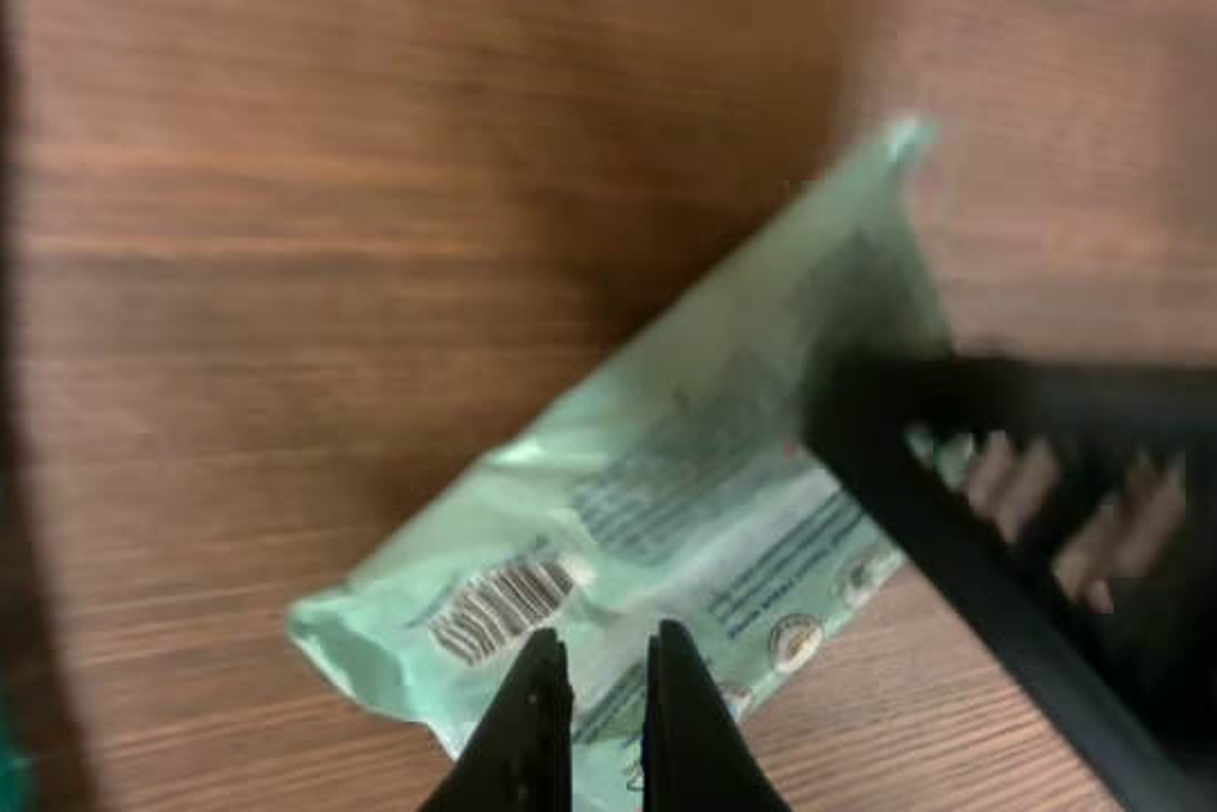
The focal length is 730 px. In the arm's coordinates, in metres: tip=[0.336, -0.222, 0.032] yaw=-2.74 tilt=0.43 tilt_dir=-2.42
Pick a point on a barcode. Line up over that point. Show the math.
Barcode: at (505, 601)
Going straight down, the gripper lands at: (534, 559)
Gap right in the picture ~ -0.005 m
Gap up in the picture ~ -0.007 m
Picture right, in the arm's axes = (cos(yaw), sin(yaw)) = (cos(-2.74), sin(-2.74)) = (-0.920, -0.391)
Picture up, in the arm's axes = (-sin(yaw), cos(yaw)) = (0.391, -0.920)
Move = gap right * picture right + gap up * picture up = -0.005 * (-0.920, -0.391) + (-0.007) * (0.391, -0.920) = (0.002, 0.008) m
Goal = tip + move = (0.336, -0.222) + (0.002, 0.008) = (0.338, -0.214) m
Length of the move = sqrt(0.002**2 + 0.008**2) = 0.008 m
Lined up before the move (within 0.02 m)? 0.008 < 0.02, so yes
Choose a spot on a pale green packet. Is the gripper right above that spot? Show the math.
Pale green packet: at (656, 510)
Going straight down, the gripper lands at: (534, 559)
Gap right in the picture ~ 0.021 m
Gap up in the picture ~ 0.006 m
Picture right, in the arm's axes = (cos(yaw), sin(yaw)) = (cos(-2.74), sin(-2.74)) = (-0.920, -0.391)
Picture up, in the arm's axes = (-sin(yaw), cos(yaw)) = (0.391, -0.920)
Move = gap right * picture right + gap up * picture up = 0.021 * (-0.920, -0.391) + 0.006 * (0.391, -0.920) = (-0.017, -0.014) m
Goal = tip + move = (0.336, -0.222) + (-0.017, -0.014) = (0.319, -0.236) m
Length of the move = sqrt((-0.017)**2 + (-0.014)**2) = 0.022 m
Lined up (within 0.02 m)? 0.022 >= 0.02, so no
